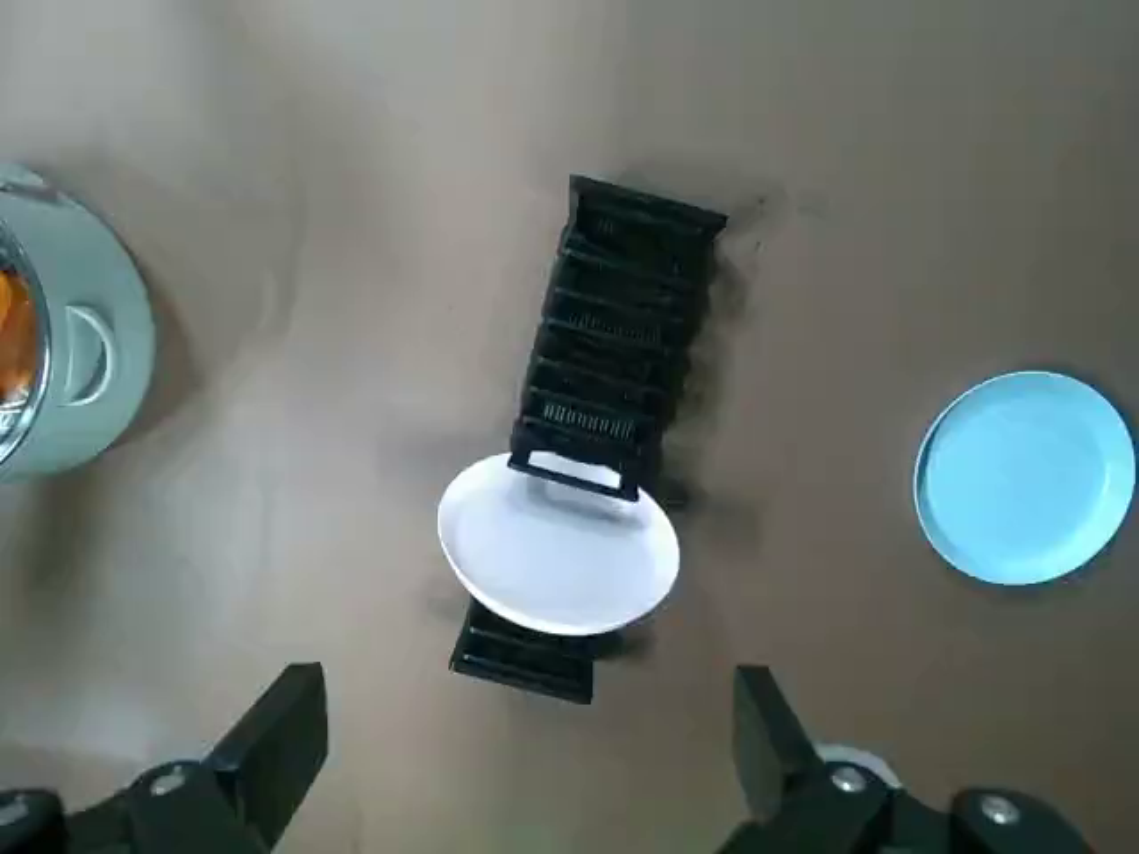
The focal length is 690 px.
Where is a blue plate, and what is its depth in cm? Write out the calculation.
Pixel: (1027, 477)
Edge pixels: (1025, 370), (1025, 584)
Size in the image = 584 - 370 = 214 px
Physical size ≈ 18.6 cm
Distance from the camera = focal length * physical size / size in the image = 690 * 18.6 / 214 = 60.0 cm
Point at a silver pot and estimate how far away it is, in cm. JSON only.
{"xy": [72, 356], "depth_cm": 48.3}
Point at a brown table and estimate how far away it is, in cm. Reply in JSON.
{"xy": [356, 143], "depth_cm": 57.6}
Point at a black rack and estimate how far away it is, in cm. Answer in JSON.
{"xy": [614, 338], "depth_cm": 55.5}
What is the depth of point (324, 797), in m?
0.657
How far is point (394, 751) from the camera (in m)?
0.648
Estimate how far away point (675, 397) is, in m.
0.594
